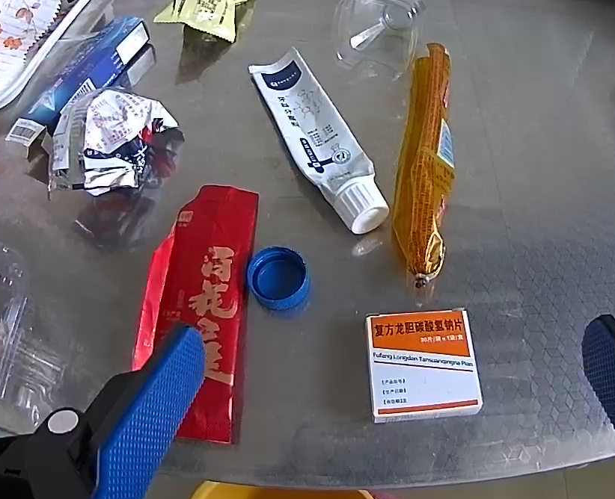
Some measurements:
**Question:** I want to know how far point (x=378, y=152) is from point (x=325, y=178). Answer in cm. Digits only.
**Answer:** 4.7

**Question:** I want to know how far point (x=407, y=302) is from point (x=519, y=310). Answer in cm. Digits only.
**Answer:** 6.2

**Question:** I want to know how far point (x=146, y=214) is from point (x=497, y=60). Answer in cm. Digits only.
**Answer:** 29.2

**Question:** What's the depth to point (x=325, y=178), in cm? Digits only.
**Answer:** 26.7

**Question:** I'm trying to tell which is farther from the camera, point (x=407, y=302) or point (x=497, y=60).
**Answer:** point (x=497, y=60)

